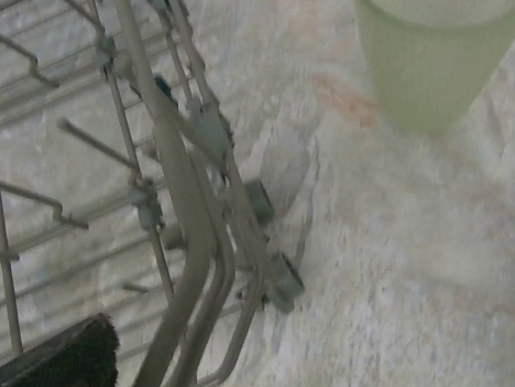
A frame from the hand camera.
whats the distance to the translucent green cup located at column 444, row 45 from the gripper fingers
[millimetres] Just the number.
126

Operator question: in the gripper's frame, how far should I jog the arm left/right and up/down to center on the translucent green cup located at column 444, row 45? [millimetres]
right: 48 / up: 47

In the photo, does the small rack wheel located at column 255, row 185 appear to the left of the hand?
Yes

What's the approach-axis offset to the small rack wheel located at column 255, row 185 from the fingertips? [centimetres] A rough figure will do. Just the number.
15

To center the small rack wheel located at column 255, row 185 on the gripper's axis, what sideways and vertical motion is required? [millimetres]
left: 37 / down: 37

